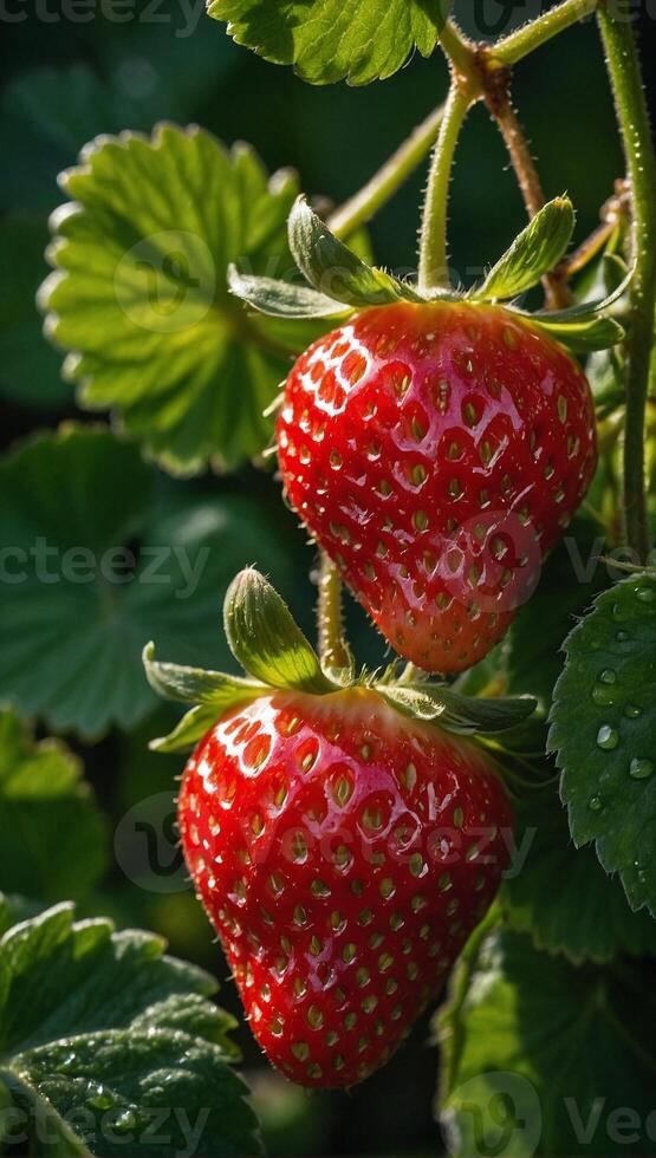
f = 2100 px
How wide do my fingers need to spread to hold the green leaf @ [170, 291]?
3.5 cm.

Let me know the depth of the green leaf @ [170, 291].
29.0 cm.

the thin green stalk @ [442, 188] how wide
0.2 cm.

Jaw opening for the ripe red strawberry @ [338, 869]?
3.2 cm.

